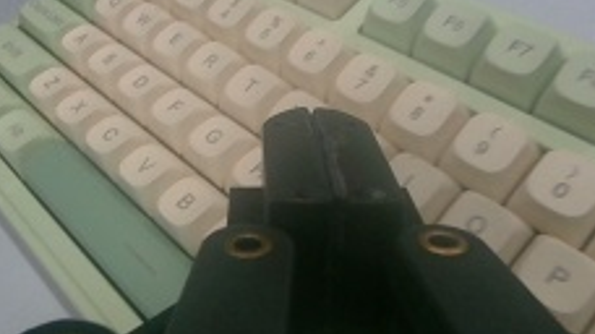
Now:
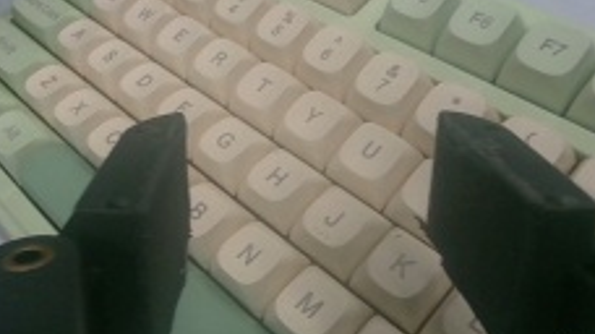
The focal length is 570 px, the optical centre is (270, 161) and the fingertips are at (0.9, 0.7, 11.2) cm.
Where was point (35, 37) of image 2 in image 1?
[40, 42]
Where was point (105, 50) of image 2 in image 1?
[105, 53]
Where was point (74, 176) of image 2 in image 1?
[74, 170]
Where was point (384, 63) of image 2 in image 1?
[363, 64]
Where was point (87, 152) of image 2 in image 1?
[85, 148]
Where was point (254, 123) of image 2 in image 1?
[241, 121]
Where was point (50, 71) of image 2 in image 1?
[53, 73]
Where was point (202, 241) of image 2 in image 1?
[188, 229]
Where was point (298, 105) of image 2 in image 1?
[282, 104]
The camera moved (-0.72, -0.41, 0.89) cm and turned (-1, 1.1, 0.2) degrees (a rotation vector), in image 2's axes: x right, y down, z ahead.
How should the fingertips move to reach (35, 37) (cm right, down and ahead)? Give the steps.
Same point in image 1: (40, 42)
Lens distortion: small
With the camera's turn undone = (40, 42) rotated by (1, -1.1, -0.2) degrees = (26, 31)
Shift in x = 26 - 35 = -9 px, too small to triangulate
Depth: about 20.2 cm
Right of the camera = (x - centre x) * depth / focal length = (35 - 270) * 20.2 / 570 = -8.3 cm
Down from the camera = (y - centre y) * depth / focal length = (37 - 161) * 20.2 / 570 = -4.4 cm
Offset = (right, down, depth) - fingertips = (-8.3, -4.4, 20.2) - (0.9, 0.7, 11.2) = (-9.2, -5.1, 9.0) cm
Between the fingers? no
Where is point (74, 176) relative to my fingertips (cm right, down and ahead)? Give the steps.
Same point in image 1: (74, 170)
Lens distortion: small
With the camera's turn undone = (74, 170) rotated by (1, -1.1, -0.2) degrees = (62, 161)
Shift in y = 161 - 176 = -15 px
Pixels from centre = 161 - 161 = 0 px
Depth = (focal length * move down - pixels from centre * move ahead) / shift = (570 * (-0.41) - 0 * 0.89) / (-15) = (-233.7 - 0) / (-15) = -233.7 / (-15) = 15.6 cm
Right of the camera = (x - centre x) * depth / focal length = (74 - 270) * 15.6 / 570 = -5.4 cm
Down from the camera = (y - centre y) * depth / focal length = (176 - 161) * 15.6 / 570 = 0.4 cm
Offset = (right, down, depth) - fingertips = (-5.4, 0.4, 15.6) - (0.9, 0.7, 11.2) = (-6.3, -0.3, 4.4) cm
Between the fingers? no
